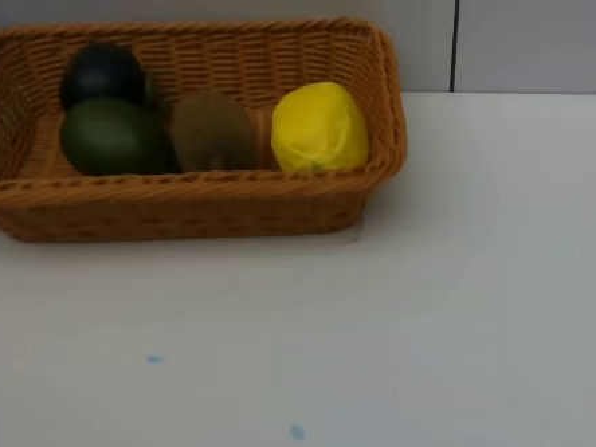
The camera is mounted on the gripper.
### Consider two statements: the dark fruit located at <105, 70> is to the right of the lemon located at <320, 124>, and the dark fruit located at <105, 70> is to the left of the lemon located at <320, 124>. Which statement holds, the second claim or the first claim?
The second claim.

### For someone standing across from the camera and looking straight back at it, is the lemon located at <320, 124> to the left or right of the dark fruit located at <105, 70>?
Left.

